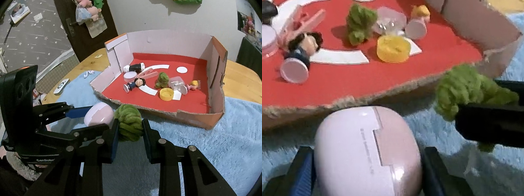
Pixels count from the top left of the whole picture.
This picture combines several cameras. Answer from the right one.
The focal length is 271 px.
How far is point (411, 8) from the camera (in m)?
0.32
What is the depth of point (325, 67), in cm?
22.1
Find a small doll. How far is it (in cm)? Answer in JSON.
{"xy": [301, 52], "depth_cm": 20.3}
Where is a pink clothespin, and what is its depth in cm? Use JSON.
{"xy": [301, 23], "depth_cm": 24.2}
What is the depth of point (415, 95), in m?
0.20
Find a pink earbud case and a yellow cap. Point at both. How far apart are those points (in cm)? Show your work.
Pink earbud case: at (369, 162), depth ≈ 10.4 cm
Yellow cap: at (393, 48), depth ≈ 23.8 cm
Offset in the image plane ≈ 6.7 cm
Depth offset = 23.8 − 10.4 = 13.4 cm
Straight-line distance = √(offset in the image plane² + depth offset²) = √(6.7² + 13.4²) = 15.0 cm
